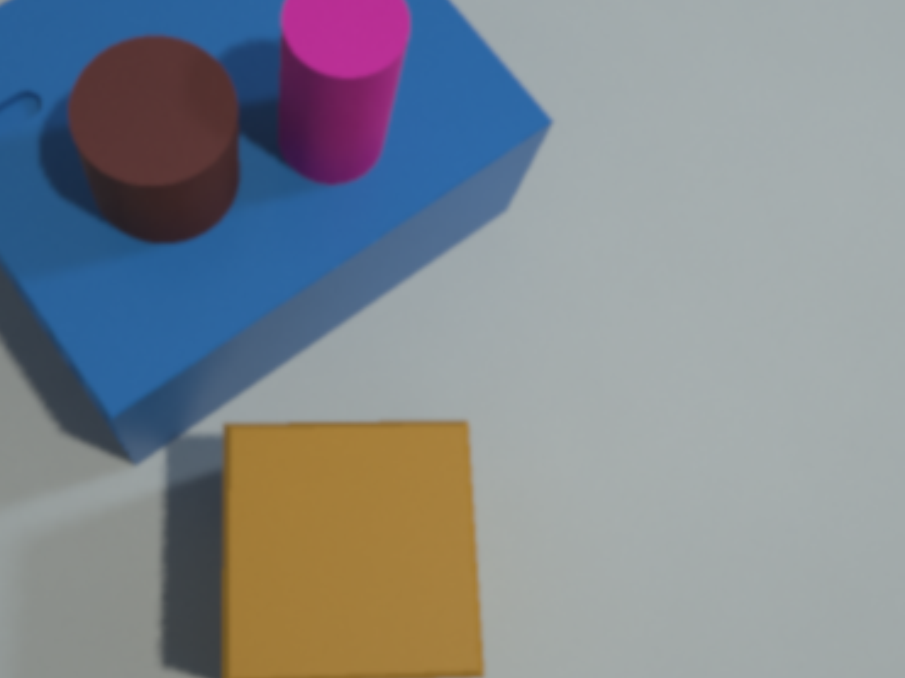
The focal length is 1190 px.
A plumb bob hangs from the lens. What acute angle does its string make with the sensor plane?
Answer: ~72°.
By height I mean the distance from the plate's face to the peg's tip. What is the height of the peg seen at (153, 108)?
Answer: ~3.0 centimetres.
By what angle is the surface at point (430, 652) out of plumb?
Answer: ~90°.
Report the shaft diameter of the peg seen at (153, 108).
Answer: ~3.1 centimetres.
